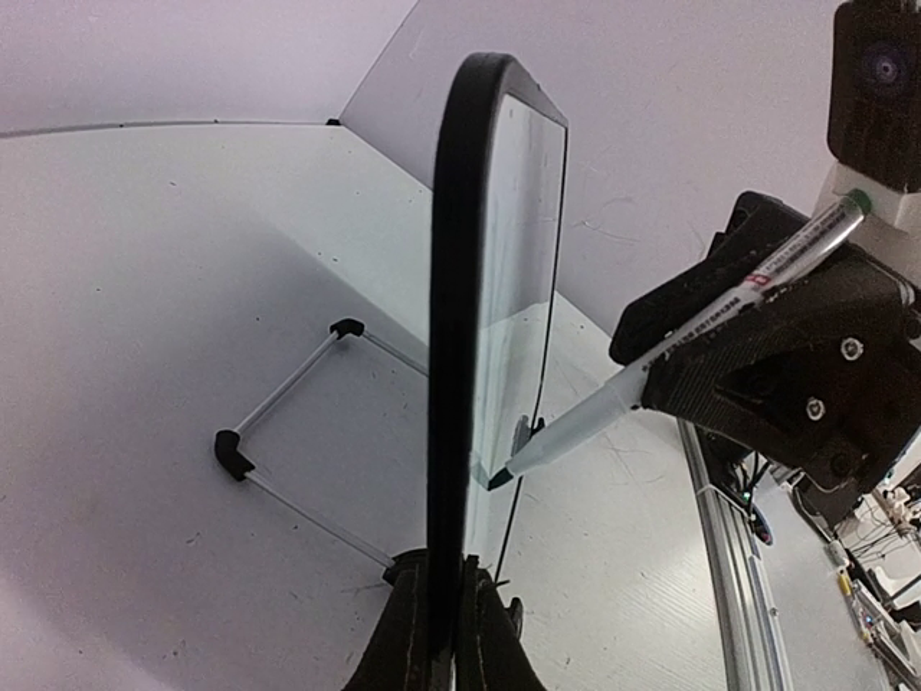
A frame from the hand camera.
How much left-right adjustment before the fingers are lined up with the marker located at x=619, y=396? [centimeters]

right 3.8 centimeters

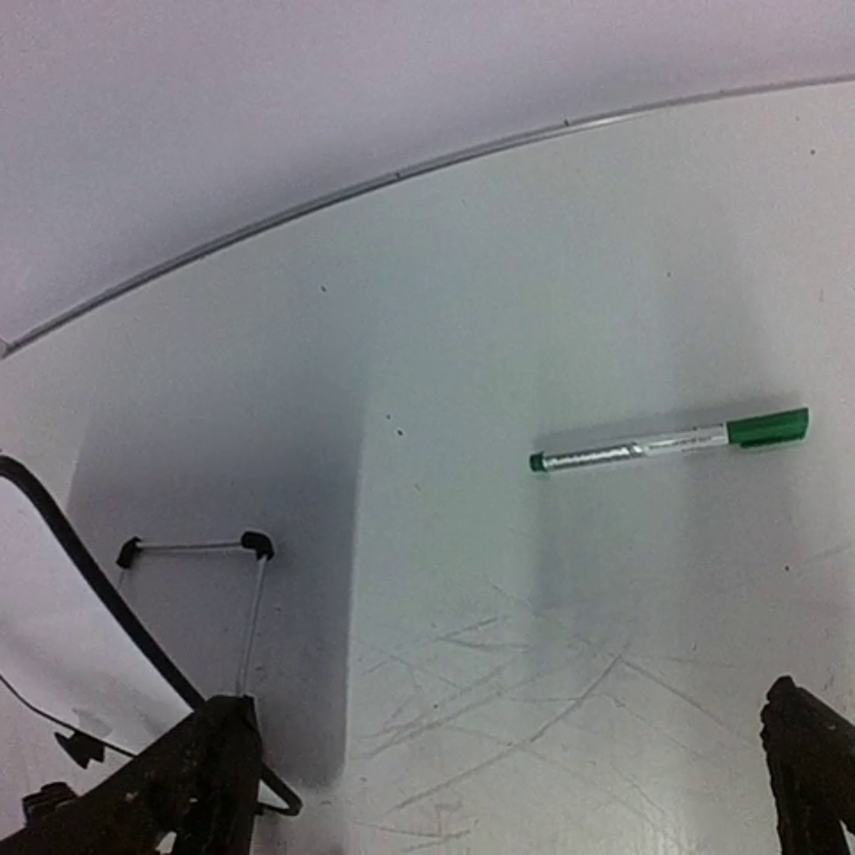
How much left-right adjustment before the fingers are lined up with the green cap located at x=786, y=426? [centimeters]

right 13.2 centimeters

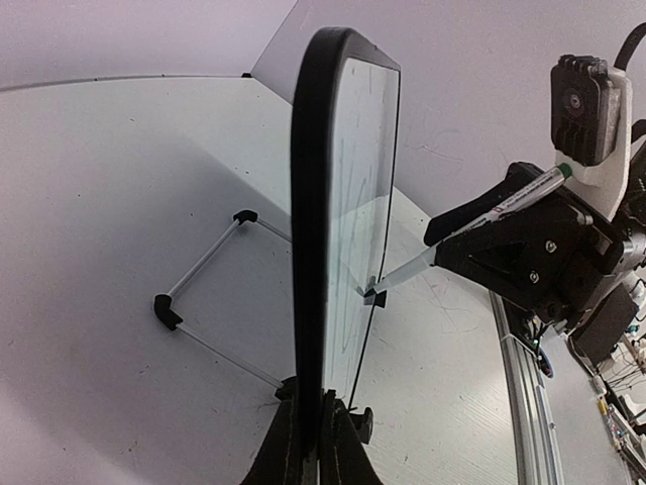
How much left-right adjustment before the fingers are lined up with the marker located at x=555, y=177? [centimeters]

right 12.9 centimeters

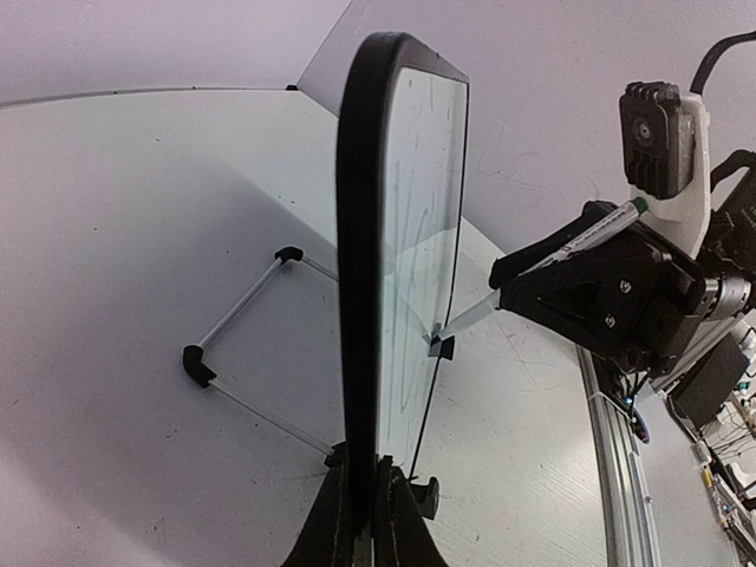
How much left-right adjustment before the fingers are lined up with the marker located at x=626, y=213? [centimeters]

right 13.1 centimeters

